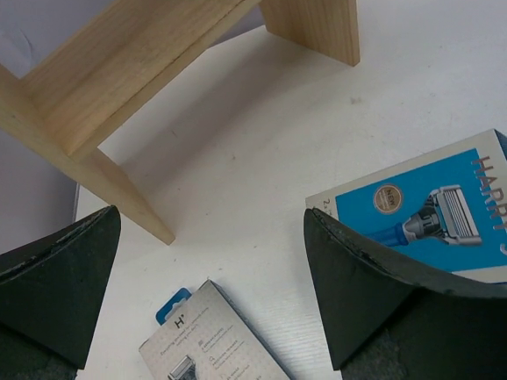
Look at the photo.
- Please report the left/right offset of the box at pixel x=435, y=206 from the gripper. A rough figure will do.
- right: 17 cm
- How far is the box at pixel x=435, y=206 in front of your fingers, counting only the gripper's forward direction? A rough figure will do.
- 8 cm
